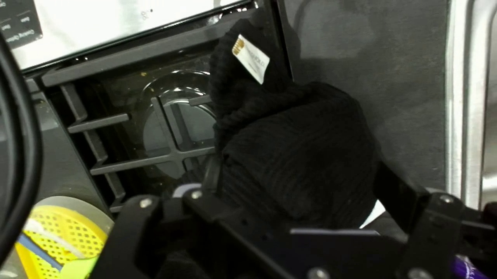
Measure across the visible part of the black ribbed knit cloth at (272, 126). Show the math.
True size: about 15.5 cm
Edge pixels: (215, 134), (363, 115)
Size in the image = sqrt((363 - 215)^2 + (134 - 115)^2) = 149 px
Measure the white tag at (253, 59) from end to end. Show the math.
True size: about 3.8 cm
Edge pixels: (235, 41), (265, 71)
Size in the image = sqrt((265 - 235)^2 + (71 - 41)^2) = 42 px
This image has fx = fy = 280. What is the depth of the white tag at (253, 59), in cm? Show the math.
Distance = focal length * true size / size in the image = 280 * 3.8 / 42 = 25.3 cm
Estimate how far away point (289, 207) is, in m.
0.202
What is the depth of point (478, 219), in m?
0.112
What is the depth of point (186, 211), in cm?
10.9
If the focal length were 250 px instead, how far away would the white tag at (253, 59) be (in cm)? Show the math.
Distance = focal length * true size / size in the image = 250 * 3.8 / 42 = 22.6 cm
